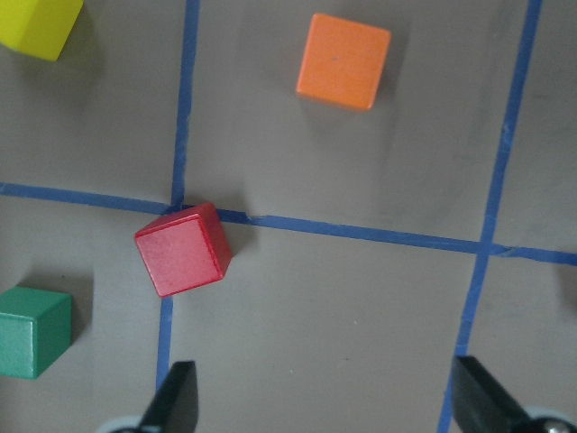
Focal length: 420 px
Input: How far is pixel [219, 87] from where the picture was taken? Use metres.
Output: 0.311
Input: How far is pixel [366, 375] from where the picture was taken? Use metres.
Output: 0.355
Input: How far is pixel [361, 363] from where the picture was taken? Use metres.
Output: 0.353
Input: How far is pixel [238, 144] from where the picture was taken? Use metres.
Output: 0.319
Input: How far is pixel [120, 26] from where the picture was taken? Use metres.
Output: 0.304
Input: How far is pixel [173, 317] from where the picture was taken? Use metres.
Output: 0.348
